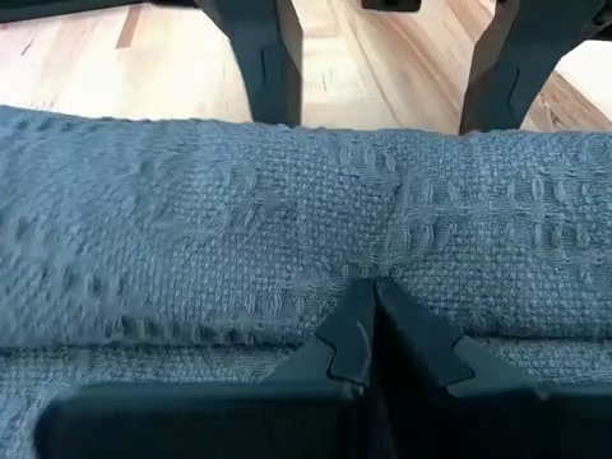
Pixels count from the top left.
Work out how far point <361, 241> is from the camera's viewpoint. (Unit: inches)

4.3 in

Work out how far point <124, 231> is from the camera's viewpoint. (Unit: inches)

4.4 in

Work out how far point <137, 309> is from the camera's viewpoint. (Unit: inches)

4.2 in

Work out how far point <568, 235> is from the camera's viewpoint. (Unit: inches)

3.9 in

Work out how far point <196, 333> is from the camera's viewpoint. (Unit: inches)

4.2 in

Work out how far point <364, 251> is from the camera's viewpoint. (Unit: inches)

4.3 in

